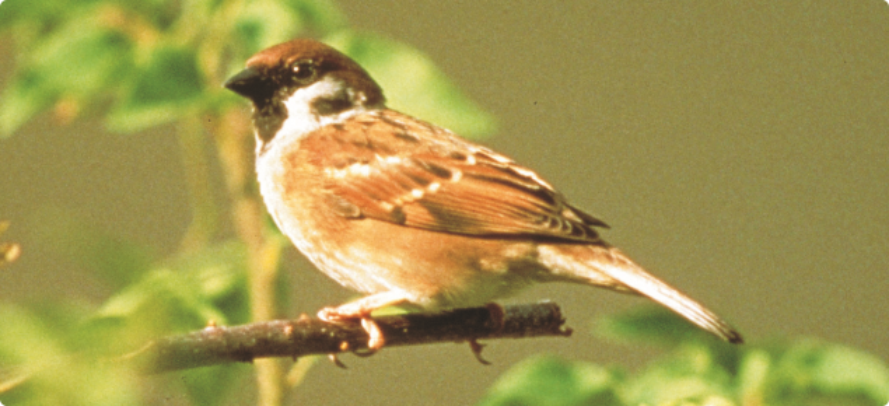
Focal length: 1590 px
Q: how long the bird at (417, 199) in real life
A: Approximately 13.3 cm.
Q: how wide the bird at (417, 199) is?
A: 5.0 cm
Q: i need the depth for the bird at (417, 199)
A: Close to 36.8 cm.
